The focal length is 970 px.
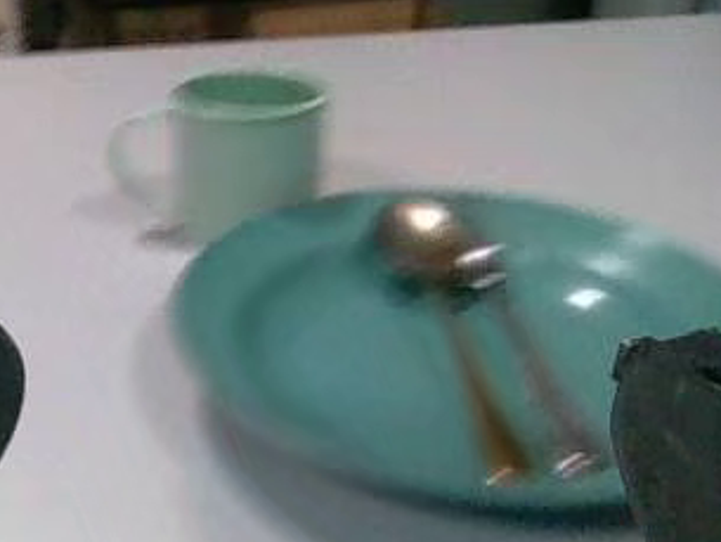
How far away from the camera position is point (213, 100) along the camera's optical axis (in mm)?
507

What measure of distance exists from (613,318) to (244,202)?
179mm

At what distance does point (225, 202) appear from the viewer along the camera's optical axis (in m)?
0.48

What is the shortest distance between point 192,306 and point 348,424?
7.8 cm

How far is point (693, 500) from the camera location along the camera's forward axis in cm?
8.9

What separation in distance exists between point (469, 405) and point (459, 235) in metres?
0.10

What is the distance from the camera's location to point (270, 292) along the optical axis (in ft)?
1.36

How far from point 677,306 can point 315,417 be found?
16.9 cm

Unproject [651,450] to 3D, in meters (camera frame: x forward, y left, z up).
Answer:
(0.097, -0.027, -0.017)

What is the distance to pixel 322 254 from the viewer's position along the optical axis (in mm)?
448

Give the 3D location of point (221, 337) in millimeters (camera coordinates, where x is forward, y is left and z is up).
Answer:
(373, 55, -26)

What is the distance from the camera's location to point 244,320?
393mm

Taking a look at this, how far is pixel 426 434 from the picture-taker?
0.36 metres

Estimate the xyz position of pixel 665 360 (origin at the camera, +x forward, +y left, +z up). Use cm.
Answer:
(9.6, -2.8, -0.9)

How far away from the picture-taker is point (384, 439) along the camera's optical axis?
0.35 metres

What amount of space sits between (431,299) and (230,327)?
0.10 metres

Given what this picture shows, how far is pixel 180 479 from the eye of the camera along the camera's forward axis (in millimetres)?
331
